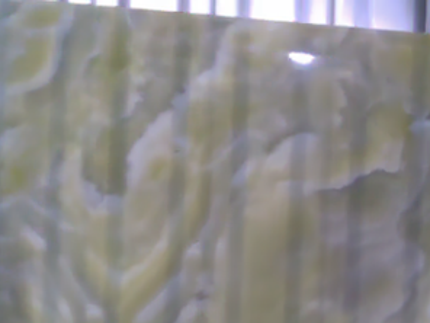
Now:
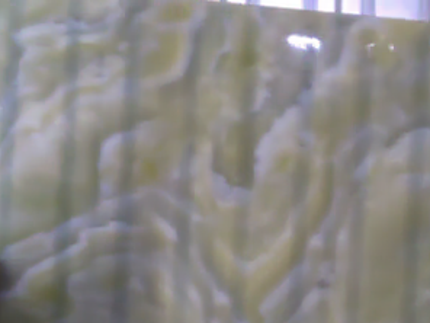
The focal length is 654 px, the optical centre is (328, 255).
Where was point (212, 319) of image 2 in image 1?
out of view
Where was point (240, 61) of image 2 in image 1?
[110, 65]
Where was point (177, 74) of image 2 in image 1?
[45, 80]
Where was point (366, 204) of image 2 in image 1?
[246, 212]
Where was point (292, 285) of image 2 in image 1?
[169, 297]
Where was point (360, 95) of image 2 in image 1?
[238, 99]
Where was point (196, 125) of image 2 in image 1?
[66, 132]
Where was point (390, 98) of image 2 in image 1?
[269, 102]
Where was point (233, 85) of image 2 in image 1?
[104, 89]
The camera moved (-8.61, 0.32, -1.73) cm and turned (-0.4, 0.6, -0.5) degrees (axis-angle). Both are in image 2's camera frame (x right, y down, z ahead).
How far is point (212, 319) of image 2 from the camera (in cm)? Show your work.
Match in image 1: out of view, so can't triangulate
Estimated depth ≈ 45.1 cm
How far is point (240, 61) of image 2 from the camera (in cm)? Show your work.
Match in image 1: (110, 65)
Lens distortion: small
Without the rotation = (110, 65) rotated by (0.4, -0.6, 0.5) degrees = (104, 57)
Disparity in x = 104 − 240 = -136 px
Pixels from centre = 104 − 328 = -224 px
Depth = (focal length × move right − pixels from centre × move ahead) ÷ disparity = (654 × (-8.61) − (-224) × (-1.73)) ÷ (-136) = (-5630.94 − 387.52) ÷ (-136) = -6018.46 ÷ (-136) = 44.3 cm
